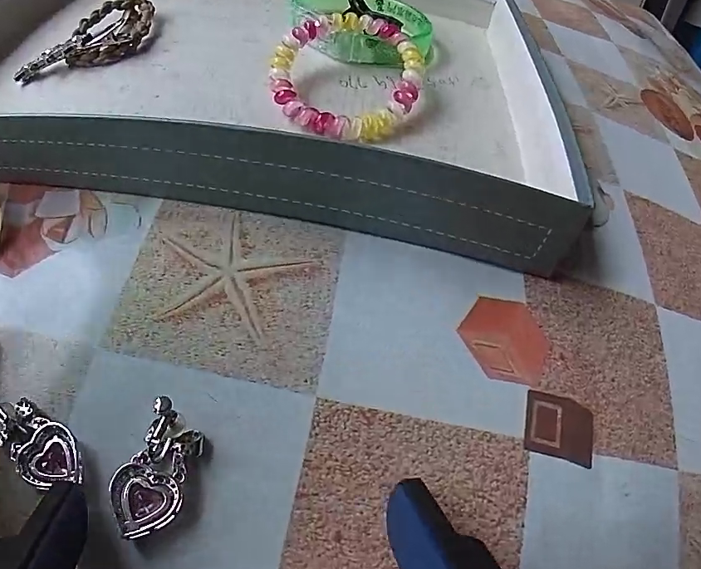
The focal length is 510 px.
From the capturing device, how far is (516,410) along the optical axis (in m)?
0.143

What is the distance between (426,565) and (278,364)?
0.070 meters

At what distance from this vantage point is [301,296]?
0.502ft

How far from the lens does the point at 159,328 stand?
139 mm

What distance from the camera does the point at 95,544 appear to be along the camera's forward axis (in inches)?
3.96

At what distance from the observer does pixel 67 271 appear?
0.145 m

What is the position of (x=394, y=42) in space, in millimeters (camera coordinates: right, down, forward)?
(24, -108, 211)

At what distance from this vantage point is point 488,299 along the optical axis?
0.165 m

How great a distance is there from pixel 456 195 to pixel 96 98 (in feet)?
0.516

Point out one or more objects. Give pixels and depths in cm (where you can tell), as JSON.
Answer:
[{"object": "pink-yellow bead bracelet", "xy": [345, 82]}, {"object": "brown hair clip", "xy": [100, 32]}, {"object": "grey-green tray", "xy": [216, 157], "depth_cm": 14.9}, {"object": "green bangle", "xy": [418, 36]}]

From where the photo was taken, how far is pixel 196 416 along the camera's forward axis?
12.5cm

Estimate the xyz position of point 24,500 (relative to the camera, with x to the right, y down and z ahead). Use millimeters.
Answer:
(-82, 54, 102)

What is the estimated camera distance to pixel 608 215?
0.675 ft

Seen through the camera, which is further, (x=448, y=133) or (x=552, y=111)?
(x=448, y=133)

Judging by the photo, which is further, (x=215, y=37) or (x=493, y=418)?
(x=215, y=37)

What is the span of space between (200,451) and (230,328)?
0.123 feet

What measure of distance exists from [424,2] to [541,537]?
29.6cm

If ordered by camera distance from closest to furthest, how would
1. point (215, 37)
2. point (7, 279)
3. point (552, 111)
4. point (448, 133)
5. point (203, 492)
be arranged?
1. point (203, 492)
2. point (7, 279)
3. point (552, 111)
4. point (448, 133)
5. point (215, 37)
